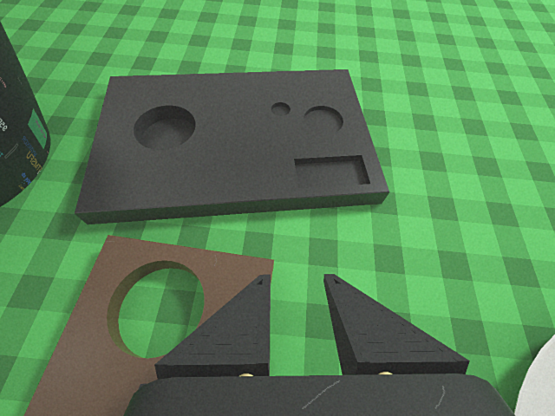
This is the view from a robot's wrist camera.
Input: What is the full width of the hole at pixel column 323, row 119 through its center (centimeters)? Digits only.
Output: 2.7
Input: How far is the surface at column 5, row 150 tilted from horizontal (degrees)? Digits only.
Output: 76
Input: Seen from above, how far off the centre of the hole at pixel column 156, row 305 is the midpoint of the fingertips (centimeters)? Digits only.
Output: 6.6
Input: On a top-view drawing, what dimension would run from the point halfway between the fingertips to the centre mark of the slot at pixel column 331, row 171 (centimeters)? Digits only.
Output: 7.8
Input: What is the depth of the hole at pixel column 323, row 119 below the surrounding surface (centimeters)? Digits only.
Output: 0.4
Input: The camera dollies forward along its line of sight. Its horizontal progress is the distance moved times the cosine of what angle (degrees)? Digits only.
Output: 60
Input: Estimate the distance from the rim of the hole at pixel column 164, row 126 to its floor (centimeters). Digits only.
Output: 1.2
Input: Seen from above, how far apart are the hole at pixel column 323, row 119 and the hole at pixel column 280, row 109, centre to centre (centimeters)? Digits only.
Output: 3.1
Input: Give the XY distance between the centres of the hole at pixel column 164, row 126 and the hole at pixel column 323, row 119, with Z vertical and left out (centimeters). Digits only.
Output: 10.7
